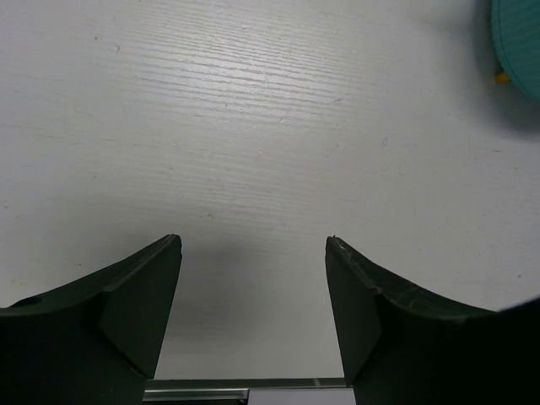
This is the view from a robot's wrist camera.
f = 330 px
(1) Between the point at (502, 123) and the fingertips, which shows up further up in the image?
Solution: the point at (502, 123)
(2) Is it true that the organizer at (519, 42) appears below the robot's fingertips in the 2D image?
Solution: no
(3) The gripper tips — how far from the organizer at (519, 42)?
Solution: about 231 mm
